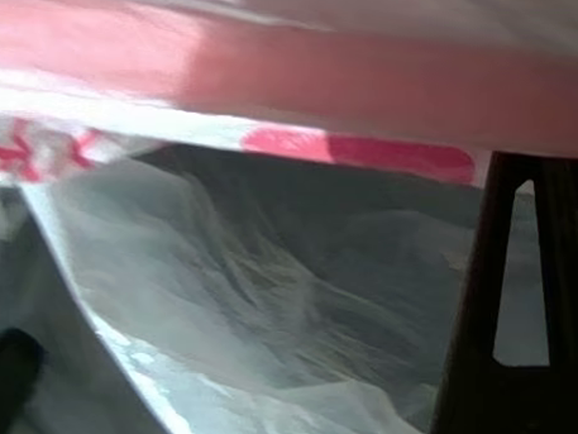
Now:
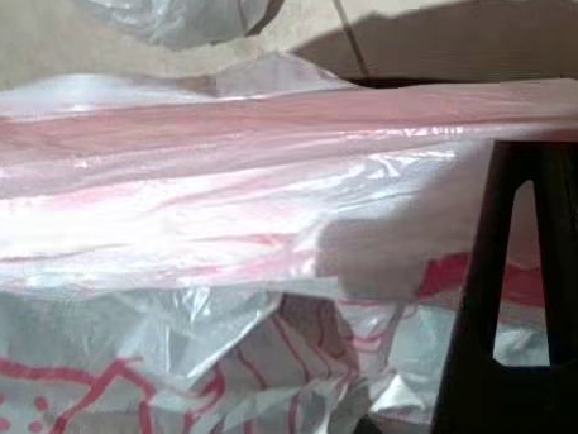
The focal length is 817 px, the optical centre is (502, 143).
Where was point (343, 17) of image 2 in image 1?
out of view
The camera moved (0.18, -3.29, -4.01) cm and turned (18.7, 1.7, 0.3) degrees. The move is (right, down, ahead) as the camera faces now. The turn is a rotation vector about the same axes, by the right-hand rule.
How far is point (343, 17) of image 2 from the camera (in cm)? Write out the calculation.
Match in image 1: out of view, so can't triangulate
Depth by eye ≈ 41.5 cm
